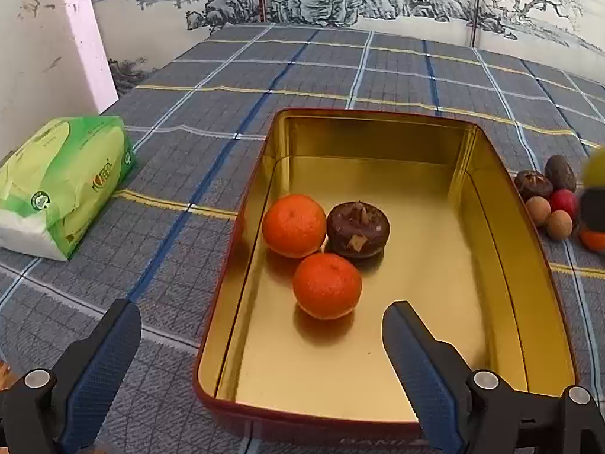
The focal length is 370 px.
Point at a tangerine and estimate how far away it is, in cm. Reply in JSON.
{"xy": [325, 284], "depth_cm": 18.4}
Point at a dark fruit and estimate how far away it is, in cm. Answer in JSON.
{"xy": [359, 227], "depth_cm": 22.3}
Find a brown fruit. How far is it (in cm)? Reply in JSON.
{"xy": [559, 171], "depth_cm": 24.1}
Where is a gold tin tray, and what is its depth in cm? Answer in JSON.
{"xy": [464, 254], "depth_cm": 22.6}
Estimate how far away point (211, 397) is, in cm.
12.7
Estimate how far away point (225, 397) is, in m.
0.17
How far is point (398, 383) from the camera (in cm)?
16.7
